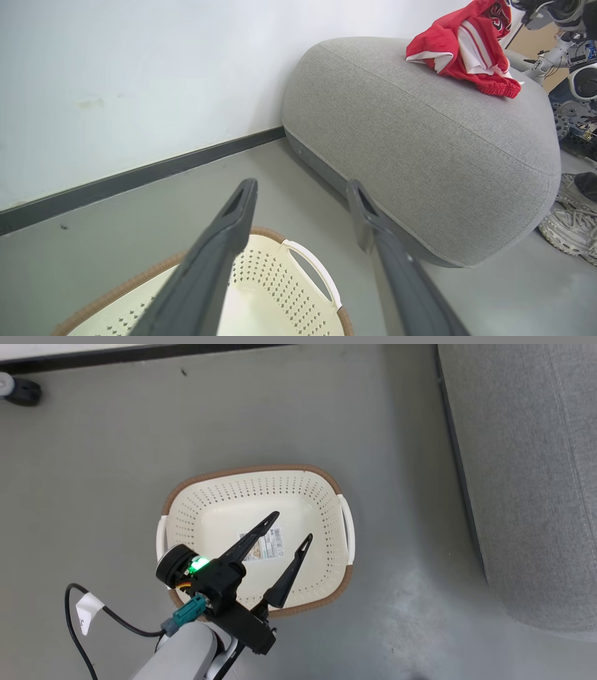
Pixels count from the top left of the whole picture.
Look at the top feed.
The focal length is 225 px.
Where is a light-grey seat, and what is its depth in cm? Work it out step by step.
Location: (410, 154)
Endpoints: (319, 42), (541, 220)
Apparent size = √((541 − 319)² + (220 − 42)²) = 285 px
True size ≈ 51.5 cm
Distance = focal length × true size ÷ apparent size = 225 × 51.5 ÷ 285 = 40.7 cm
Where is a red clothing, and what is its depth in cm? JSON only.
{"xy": [466, 52], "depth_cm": 39.1}
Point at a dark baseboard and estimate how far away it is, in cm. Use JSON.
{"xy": [140, 174], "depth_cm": 46.7}
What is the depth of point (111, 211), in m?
0.426
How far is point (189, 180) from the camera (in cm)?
52.5
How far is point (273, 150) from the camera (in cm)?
67.4
